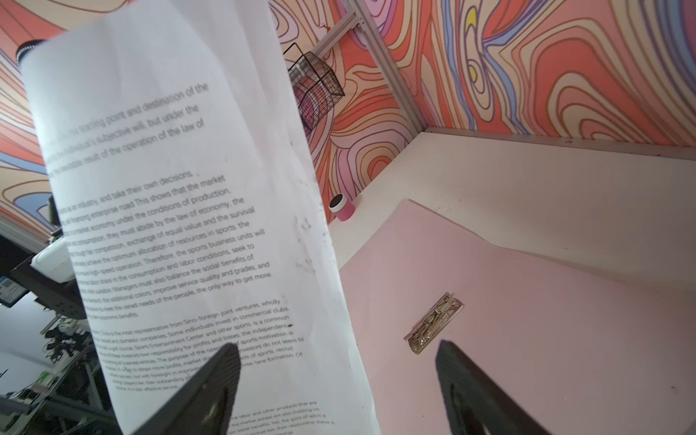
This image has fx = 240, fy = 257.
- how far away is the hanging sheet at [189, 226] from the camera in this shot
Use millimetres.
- Close to 126 millimetres.
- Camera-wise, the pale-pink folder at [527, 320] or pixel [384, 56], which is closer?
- The nearer one is the pale-pink folder at [527, 320].
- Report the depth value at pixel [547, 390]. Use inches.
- Maybe 10.1 inches.
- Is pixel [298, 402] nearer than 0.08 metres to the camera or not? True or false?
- False
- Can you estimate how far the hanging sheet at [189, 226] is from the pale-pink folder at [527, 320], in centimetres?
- I'd say 38.1 centimetres.
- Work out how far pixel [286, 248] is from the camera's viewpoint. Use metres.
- 0.132 metres.
